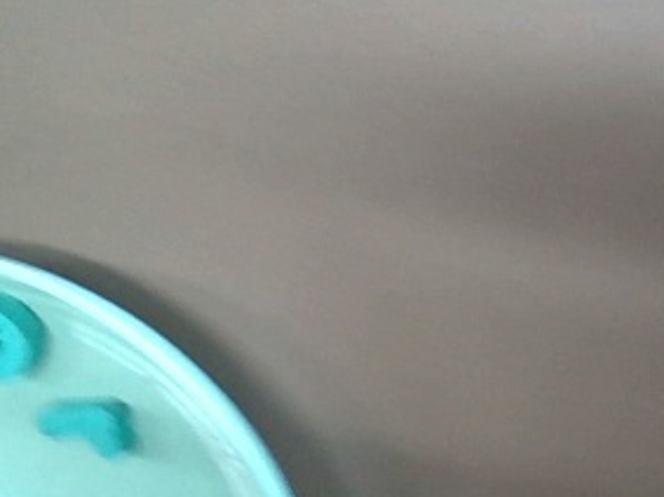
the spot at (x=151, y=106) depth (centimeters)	24.2
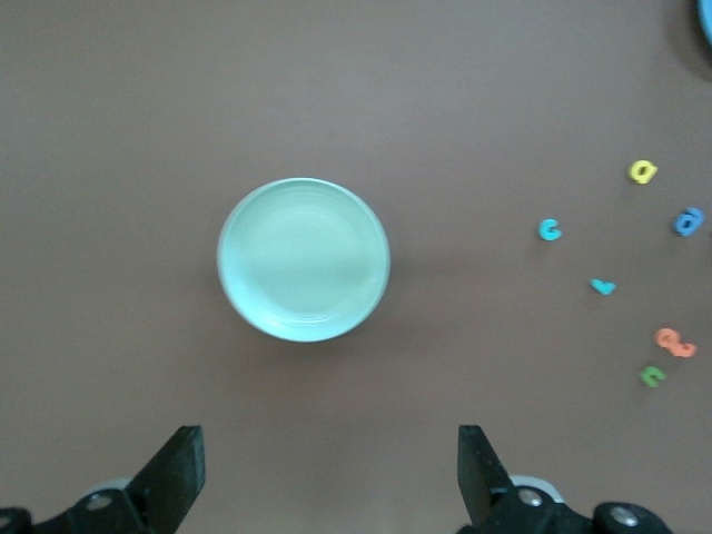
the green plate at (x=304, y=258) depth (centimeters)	52.2
